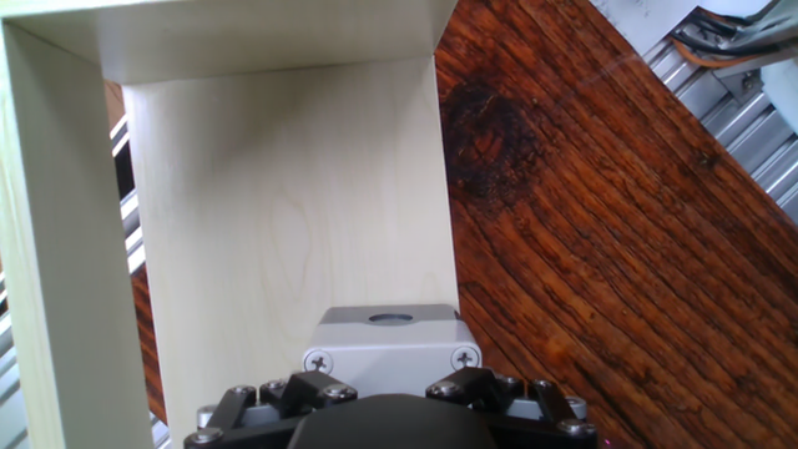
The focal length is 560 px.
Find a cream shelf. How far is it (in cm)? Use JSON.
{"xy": [279, 213], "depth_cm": 30.7}
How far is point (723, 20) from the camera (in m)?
0.570
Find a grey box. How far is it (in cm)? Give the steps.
Position in the image: (390, 347)
Opposite edges: (305, 352), (479, 348)
Span in pixels = √((479 - 305)² + (352 - 348)²) = 174 px
Physical span ≈ 7.3 cm
Distance from the camera = focal length × physical span / span in pixels = 560 × 7.3 / 174 = 23.5 cm
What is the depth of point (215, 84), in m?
0.301
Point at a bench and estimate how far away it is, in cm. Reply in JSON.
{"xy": [599, 213], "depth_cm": 58.5}
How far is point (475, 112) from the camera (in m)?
0.572
